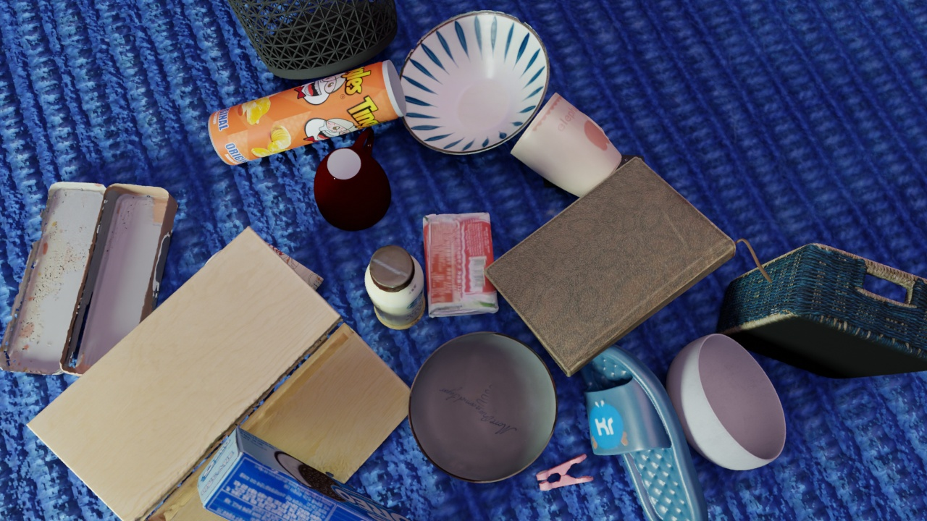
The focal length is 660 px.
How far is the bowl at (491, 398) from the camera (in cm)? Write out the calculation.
Edges: (482, 332), (482, 483)
Physical size across the view ≈ 15.6 cm
Size in the image = 483 − 332 = 151 px
Depth = focal length × physical size ÷ size in the image = 660 × 15.6 ÷ 151 = 68.2 cm
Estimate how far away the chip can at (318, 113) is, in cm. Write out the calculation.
Edges: (211, 142), (401, 84)
Physical size across the view ≈ 22.1 cm
Size in the image = √((401 − 211)² + (142 − 84)²) = 199 px
Depth = focal length × physical size ÷ size in the image = 660 × 22.1 ÷ 199 = 73.3 cm
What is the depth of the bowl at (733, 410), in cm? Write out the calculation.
Edges: (700, 337), (753, 469)
Physical size across the view ≈ 14.5 cm
Size in the image = √((753 − 700)² + (469 − 337)²) = 142 px
Depth = focal length × physical size ÷ size in the image = 660 × 14.5 ÷ 142 = 67.4 cm
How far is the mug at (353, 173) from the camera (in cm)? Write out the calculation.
Edges: (364, 129), (364, 229)
Physical size across the view ≈ 11.1 cm
Size in the image = 229 − 129 = 100 px
Depth = focal length × physical size ÷ size in the image = 660 × 11.1 ÷ 100 = 73.3 cm
